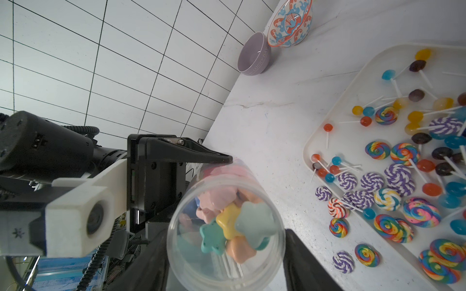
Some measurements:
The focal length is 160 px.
How far does the arm still need to advance before the fingertips are even with the white tray at [350, 136]? A rough figure will do. -> 190 mm in the pointing direction.
